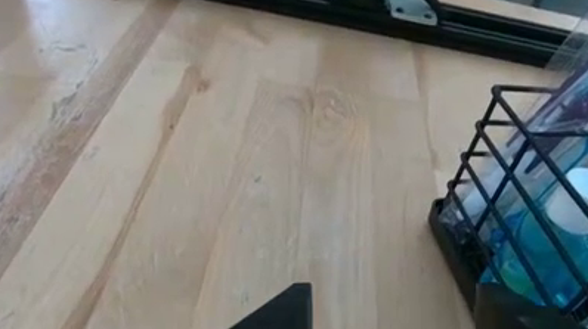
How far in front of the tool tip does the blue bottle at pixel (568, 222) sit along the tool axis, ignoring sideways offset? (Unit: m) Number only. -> 0.095
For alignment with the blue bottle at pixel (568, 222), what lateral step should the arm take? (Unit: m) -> 0.084 right
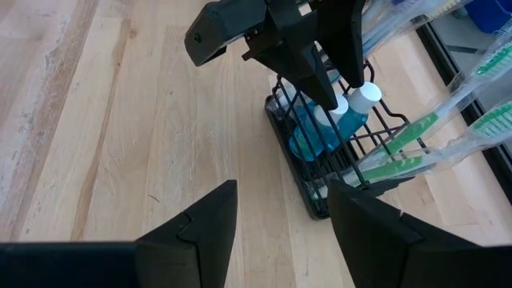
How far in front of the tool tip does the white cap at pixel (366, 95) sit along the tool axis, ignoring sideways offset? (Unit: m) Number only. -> 0.130
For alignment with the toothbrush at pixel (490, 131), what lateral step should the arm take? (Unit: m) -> 0.112 right
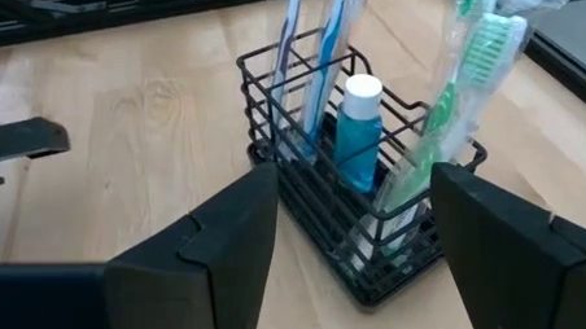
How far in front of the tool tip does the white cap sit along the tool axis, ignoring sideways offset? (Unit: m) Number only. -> 0.145
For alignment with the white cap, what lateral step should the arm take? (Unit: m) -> 0.020 right
